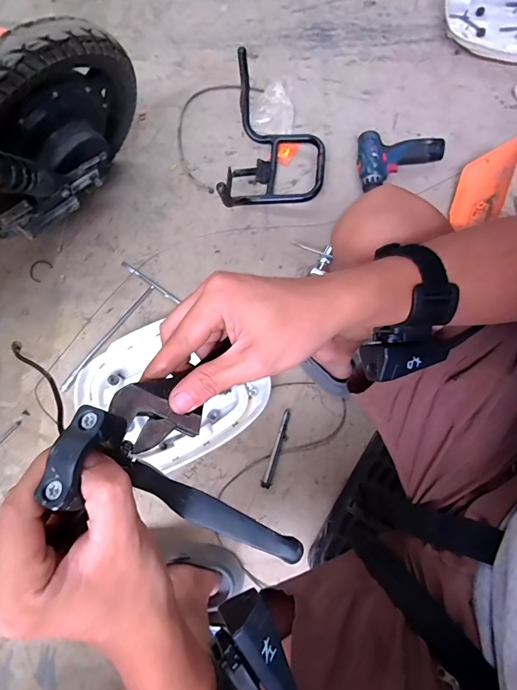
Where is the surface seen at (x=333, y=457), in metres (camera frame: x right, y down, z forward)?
(0.142, 0.215, 0.721)

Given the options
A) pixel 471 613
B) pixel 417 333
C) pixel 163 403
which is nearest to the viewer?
pixel 163 403

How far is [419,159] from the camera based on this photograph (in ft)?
2.748

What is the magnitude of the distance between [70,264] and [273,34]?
2.505 feet

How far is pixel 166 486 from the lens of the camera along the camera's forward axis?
0.239 meters

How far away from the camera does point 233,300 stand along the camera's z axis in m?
0.228

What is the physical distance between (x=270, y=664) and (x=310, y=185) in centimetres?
83.4

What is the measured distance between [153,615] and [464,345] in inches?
12.44

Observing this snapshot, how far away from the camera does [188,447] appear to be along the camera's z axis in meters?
0.709

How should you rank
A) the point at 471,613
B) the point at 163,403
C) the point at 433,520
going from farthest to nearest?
the point at 433,520 → the point at 471,613 → the point at 163,403

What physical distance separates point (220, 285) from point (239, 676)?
246mm

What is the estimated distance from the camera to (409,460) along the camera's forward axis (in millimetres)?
424

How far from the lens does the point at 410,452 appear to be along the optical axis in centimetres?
41.8

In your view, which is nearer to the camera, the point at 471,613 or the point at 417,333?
the point at 417,333

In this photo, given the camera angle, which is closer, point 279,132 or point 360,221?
point 360,221

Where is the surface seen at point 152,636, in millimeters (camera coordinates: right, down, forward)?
(-57, 157, 205)

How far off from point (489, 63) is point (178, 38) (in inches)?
30.10

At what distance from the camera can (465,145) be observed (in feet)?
2.902

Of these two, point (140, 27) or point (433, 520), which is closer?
point (433, 520)

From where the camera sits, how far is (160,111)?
2.973 feet

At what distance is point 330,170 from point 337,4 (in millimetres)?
497

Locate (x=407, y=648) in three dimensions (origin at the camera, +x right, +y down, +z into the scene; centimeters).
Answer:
(13.4, 27.3, 34.1)

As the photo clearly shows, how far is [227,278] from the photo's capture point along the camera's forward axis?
23.3 cm
